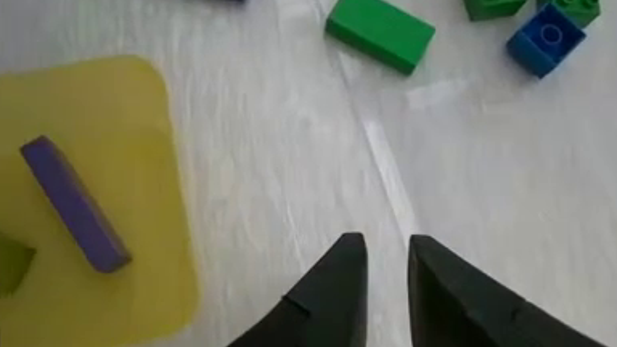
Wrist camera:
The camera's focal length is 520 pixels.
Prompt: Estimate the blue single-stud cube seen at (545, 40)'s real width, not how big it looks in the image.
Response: Around 3.8 centimeters.

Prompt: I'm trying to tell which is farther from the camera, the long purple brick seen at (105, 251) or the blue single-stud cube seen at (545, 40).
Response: The blue single-stud cube.

